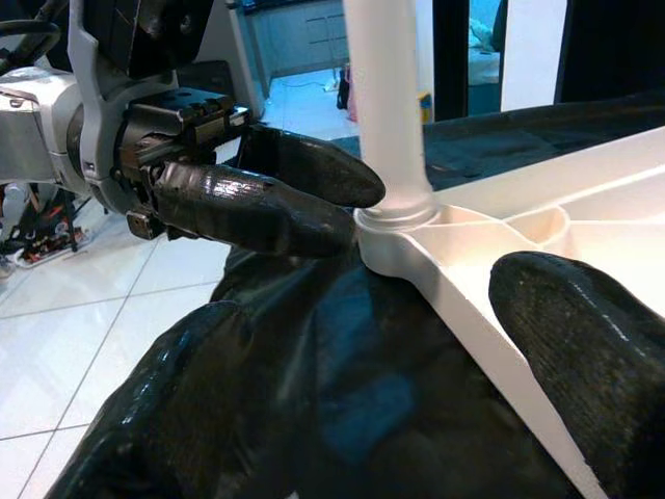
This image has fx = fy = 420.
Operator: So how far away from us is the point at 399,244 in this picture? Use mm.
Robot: 261mm, roughly.
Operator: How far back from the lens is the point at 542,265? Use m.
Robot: Roughly 0.086m from the viewpoint.
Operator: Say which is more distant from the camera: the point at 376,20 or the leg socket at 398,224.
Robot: The leg socket at 398,224.
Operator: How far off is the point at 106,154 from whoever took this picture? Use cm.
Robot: Somewhere near 16.8cm.
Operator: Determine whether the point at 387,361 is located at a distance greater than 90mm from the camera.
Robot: yes
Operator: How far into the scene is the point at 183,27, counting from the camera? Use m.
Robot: Roughly 0.160m from the viewpoint.
